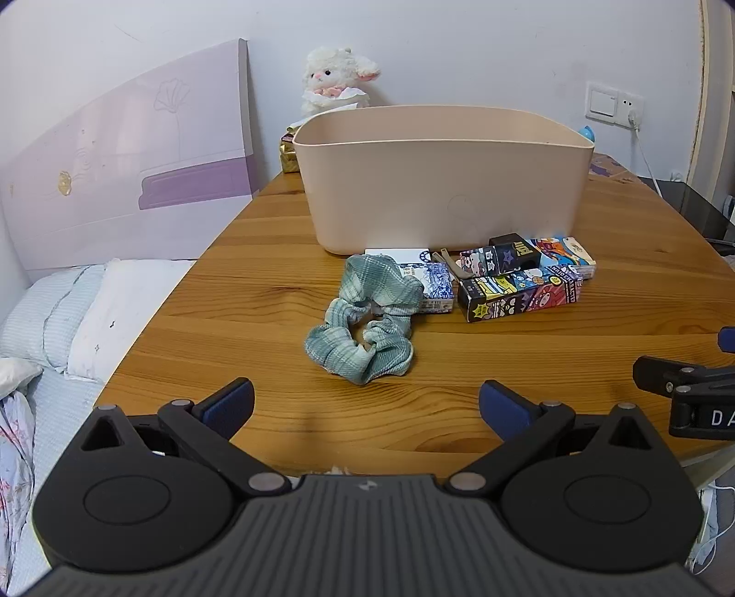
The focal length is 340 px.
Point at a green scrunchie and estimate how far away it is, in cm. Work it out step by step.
Position in the image: (371, 278)
Edge pixels: (344, 377), (399, 271)
Apparent size = sqrt((399 - 344)**2 + (377 - 271)**2) = 119 px
Real size ~ 7.7 cm
Distance = focal length * real size / apparent size = 340 * 7.7 / 119 = 22.0 cm
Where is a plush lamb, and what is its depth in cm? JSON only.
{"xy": [333, 73], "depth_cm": 54.5}
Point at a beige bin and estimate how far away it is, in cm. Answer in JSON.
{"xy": [435, 177], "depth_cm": 26.0}
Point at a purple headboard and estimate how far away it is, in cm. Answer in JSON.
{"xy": [149, 171], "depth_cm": 71.9}
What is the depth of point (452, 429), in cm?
18.7
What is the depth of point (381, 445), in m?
0.183
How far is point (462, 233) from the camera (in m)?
0.299
